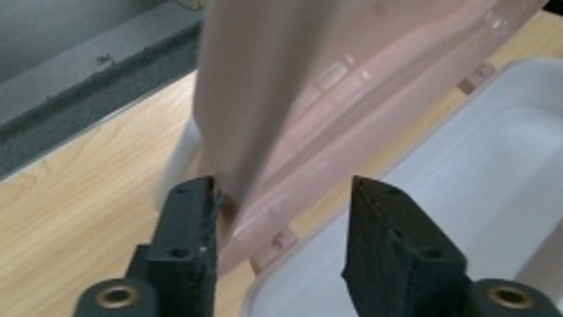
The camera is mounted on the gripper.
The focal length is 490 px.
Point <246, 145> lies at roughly 11 centimetres from the camera.
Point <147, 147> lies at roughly 41 centimetres from the camera.
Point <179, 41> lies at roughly 161 centimetres from the camera.
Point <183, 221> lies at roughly 9 centimetres from the camera.
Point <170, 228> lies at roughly 8 centimetres from the camera.
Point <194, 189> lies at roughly 10 centimetres from the camera.
